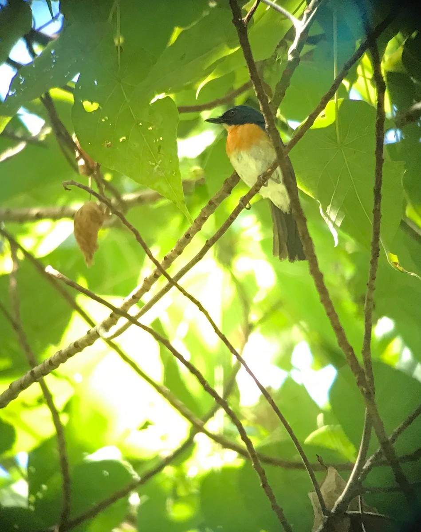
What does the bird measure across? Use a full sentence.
For the bird, the width is 0.045 meters.

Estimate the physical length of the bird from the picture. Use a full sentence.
End to end, the bird spans about 0.151 meters.

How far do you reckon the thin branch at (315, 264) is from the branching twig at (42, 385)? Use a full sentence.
The direct distance between the thin branch at (315, 264) and the branching twig at (42, 385) works out to 0.252 meters.

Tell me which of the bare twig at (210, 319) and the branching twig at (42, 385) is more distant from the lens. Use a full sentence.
Comparing how far the bare twig at (210, 319) and the branching twig at (42, 385) are from the camera, the farther is the branching twig.

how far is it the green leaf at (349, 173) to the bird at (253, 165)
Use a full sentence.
As the crow flies, the green leaf at (349, 173) to the bird at (253, 165) is 0.100 meters.

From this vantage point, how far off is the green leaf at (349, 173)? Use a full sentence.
The z-distance from the camera to the green leaf at (349, 173) is 0.552 meters.

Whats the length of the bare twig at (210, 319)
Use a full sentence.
From one end to the other, the bare twig at (210, 319) is roughly 0.281 meters.

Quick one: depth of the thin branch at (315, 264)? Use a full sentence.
The distance between the lens and the thin branch at (315, 264) is 0.500 meters.

